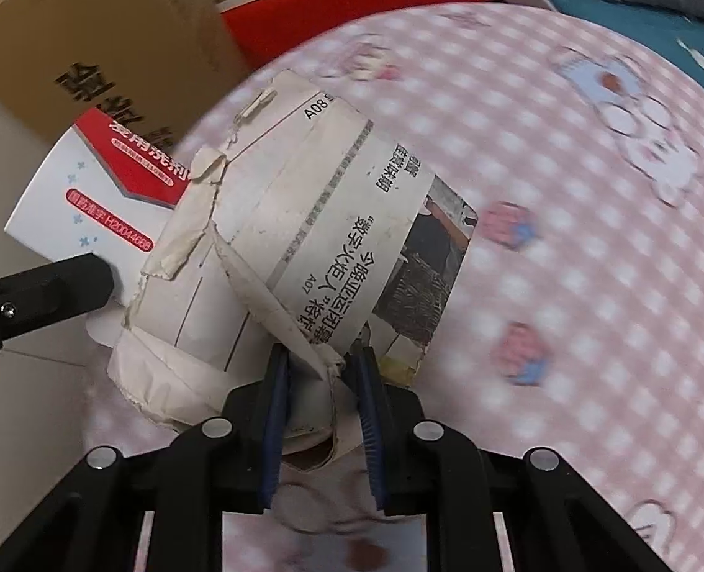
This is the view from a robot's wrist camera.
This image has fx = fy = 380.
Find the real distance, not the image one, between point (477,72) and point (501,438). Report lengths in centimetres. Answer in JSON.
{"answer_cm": 21.4}

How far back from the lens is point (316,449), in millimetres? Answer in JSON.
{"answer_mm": 118}

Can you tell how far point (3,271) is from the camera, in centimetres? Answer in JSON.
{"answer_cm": 52.8}

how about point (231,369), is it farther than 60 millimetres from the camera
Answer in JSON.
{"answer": true}

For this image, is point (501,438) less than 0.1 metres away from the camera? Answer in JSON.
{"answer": false}

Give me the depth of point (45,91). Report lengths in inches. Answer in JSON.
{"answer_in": 20.1}

